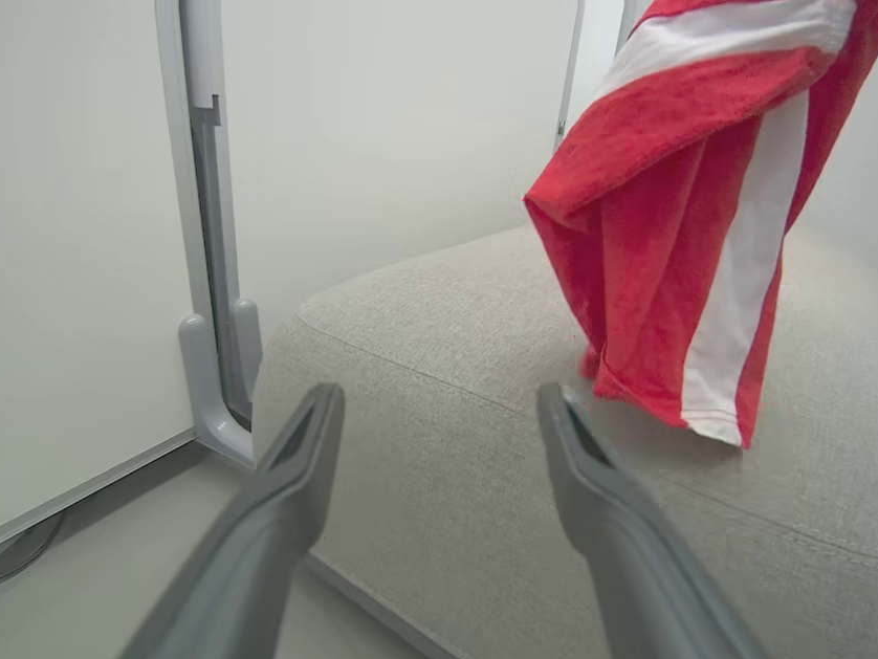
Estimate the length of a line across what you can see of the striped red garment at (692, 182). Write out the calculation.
True span ≈ 12.9 cm
Opposite edges: (564, 140), (795, 217)
Apparent span = sqrt((795 - 564)^2 + (217 - 140)^2) = 243 px
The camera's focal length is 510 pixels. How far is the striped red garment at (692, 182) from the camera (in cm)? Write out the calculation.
Distance = focal length * true span / apparent span = 510 * 12.9 / 243 = 27.1 cm
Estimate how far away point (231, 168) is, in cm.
63.8
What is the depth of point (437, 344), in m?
0.40
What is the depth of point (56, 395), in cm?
54.0
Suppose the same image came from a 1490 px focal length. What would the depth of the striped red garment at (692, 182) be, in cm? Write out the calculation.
Distance = focal length * true span / apparent span = 1490 * 12.9 / 243 = 79.1 cm
